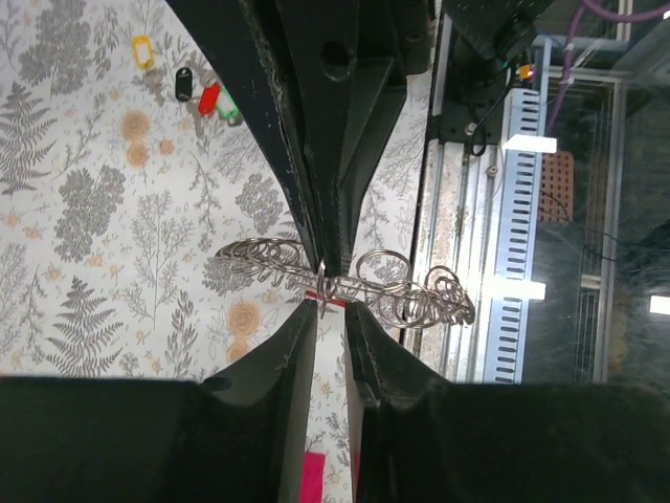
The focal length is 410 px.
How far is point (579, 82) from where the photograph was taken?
1.565ft

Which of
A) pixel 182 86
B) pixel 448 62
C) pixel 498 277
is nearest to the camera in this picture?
pixel 498 277

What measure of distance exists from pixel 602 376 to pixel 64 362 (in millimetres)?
617

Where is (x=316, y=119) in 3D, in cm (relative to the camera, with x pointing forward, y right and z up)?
(11.4, -0.6, 3.8)

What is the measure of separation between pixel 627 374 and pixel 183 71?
2.064 feet

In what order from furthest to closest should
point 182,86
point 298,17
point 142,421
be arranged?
point 182,86 > point 298,17 > point 142,421

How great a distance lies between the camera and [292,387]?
3.04 inches

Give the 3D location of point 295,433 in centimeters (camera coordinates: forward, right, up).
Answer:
(8.2, -0.8, -3.6)

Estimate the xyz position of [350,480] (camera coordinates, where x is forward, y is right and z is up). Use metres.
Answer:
(0.439, 0.014, -0.242)

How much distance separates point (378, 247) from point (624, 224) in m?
0.276

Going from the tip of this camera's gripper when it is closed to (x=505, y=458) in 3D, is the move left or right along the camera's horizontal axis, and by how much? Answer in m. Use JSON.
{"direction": "right", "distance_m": 0.016}

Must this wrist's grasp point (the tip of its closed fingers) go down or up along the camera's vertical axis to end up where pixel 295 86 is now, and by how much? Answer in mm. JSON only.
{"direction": "up", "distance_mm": 66}

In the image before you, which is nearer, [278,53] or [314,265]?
[278,53]

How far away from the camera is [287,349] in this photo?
94 millimetres

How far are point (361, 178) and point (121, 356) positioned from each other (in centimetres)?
44.5

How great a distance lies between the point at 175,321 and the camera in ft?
1.578

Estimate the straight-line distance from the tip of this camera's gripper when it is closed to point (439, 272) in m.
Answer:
0.333

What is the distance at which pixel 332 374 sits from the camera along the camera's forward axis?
0.456 m

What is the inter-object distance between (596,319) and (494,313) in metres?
0.109

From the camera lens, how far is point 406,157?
1.577ft

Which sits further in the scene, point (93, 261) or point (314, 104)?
point (93, 261)

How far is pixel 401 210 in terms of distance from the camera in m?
0.473

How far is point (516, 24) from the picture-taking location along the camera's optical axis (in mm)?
357

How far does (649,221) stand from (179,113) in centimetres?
57.1

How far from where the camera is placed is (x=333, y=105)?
0.110 metres

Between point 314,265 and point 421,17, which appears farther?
point 314,265

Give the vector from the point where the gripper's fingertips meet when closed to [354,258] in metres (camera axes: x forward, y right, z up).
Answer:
(0.323, 0.023, 0.017)
